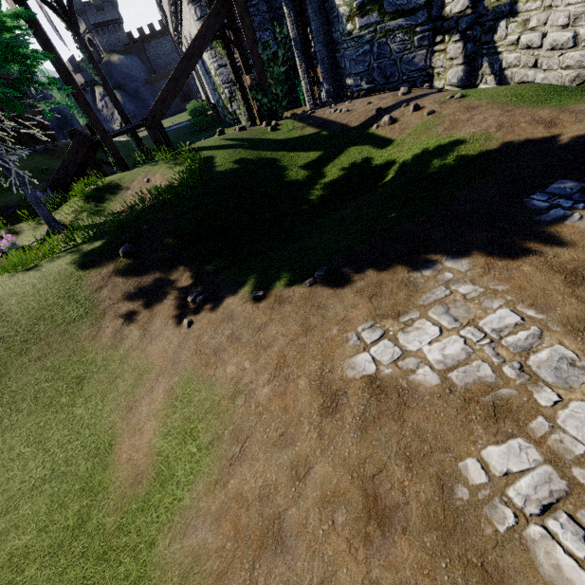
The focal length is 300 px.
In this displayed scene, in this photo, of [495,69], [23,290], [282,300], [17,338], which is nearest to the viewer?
[282,300]

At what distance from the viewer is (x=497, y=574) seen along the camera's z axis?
1764 millimetres

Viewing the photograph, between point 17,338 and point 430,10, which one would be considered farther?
point 430,10

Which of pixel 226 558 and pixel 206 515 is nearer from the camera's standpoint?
pixel 226 558

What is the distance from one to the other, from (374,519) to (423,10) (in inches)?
534

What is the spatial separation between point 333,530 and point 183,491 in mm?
1528

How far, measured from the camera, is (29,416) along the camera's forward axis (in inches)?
174

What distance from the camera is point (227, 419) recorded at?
3286 millimetres

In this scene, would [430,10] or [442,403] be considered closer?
[442,403]

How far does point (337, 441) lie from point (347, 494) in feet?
1.36

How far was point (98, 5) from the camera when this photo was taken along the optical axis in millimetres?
46461

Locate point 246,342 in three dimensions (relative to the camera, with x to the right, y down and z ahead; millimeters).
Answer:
(-589, 657, 3969)

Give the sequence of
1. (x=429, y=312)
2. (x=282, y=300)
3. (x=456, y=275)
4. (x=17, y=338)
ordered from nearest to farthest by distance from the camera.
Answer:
1. (x=429, y=312)
2. (x=456, y=275)
3. (x=282, y=300)
4. (x=17, y=338)

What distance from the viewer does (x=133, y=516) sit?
2950 millimetres

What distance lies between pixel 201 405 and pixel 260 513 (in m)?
1.40

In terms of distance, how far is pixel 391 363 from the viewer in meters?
3.05

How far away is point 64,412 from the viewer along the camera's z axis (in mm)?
4325

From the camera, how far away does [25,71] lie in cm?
742

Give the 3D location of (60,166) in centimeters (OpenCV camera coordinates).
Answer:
(-911, -495, 1205)

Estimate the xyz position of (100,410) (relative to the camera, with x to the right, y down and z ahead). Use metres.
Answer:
(-2.60, 1.60, 4.17)

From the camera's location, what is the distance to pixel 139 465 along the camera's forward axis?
3.33 metres

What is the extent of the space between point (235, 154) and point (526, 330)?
8751mm

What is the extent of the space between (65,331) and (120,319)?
976 mm
